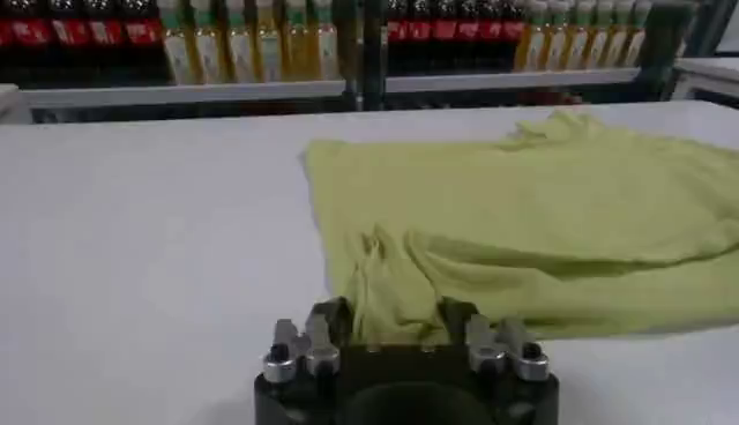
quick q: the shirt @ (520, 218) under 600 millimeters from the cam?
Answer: Yes
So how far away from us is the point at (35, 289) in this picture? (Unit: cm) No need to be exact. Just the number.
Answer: 24
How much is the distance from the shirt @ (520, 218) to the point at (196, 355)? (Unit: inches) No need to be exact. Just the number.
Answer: 10
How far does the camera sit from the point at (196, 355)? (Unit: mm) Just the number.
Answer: 204
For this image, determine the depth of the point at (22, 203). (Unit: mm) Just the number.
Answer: 329
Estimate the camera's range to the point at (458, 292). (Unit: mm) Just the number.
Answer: 251
